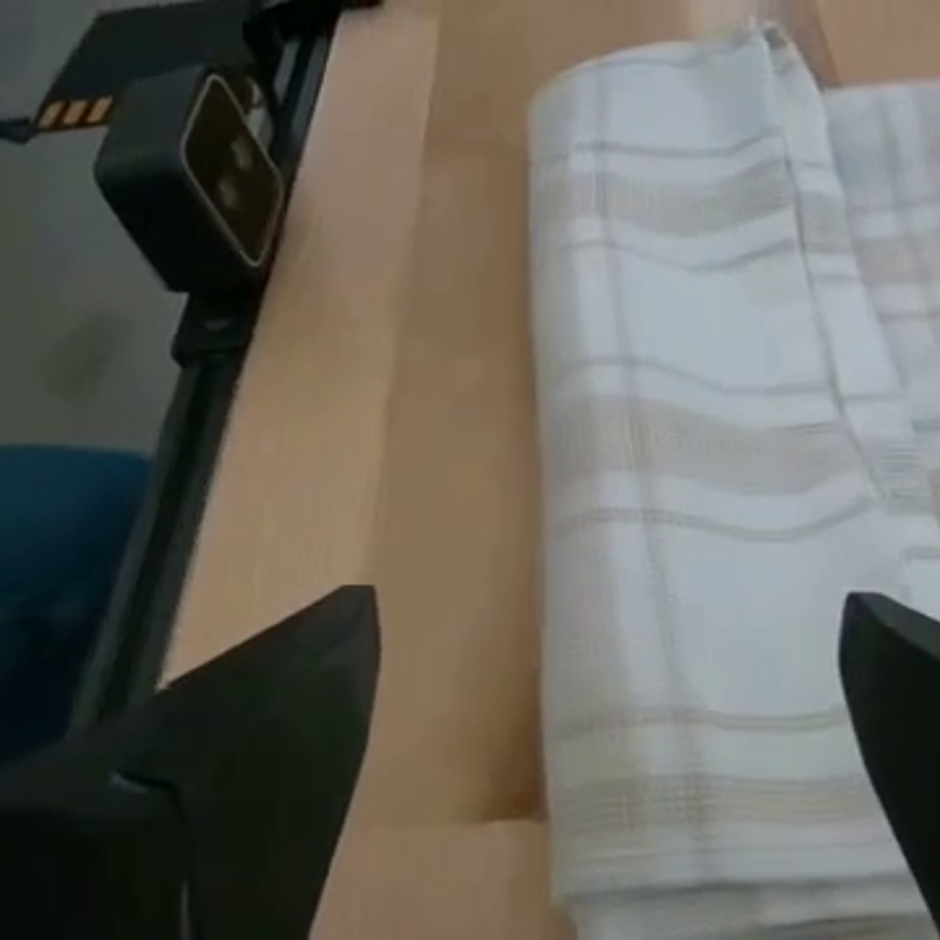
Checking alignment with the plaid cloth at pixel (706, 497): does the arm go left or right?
Right.
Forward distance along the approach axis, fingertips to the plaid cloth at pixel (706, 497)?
2.6 inches.
